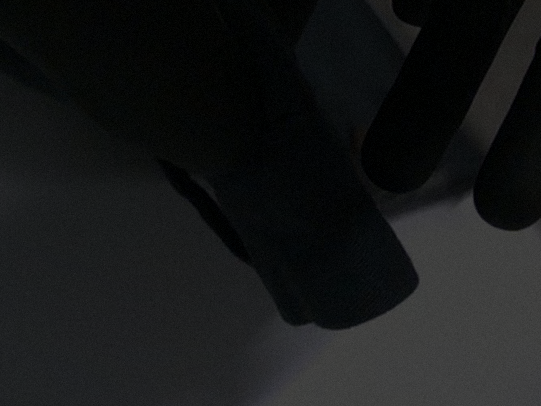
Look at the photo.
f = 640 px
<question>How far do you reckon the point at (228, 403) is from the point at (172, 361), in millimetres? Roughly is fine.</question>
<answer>About 23 mm apart.</answer>
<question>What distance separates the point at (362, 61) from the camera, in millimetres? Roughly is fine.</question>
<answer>The point at (362, 61) sits about 493 mm away.</answer>
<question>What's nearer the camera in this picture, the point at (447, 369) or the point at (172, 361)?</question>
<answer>the point at (172, 361)</answer>
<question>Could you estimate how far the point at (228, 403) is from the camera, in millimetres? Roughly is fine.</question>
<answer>About 203 mm.</answer>
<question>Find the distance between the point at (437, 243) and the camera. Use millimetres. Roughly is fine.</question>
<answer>383 mm from the camera.</answer>
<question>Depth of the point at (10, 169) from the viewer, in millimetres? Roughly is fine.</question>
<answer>198 mm, roughly.</answer>
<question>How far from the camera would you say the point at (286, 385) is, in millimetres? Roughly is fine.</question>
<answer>Somewhere near 224 mm.</answer>
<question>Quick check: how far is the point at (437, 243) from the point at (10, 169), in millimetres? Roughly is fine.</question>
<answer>About 261 mm, straight-line.</answer>
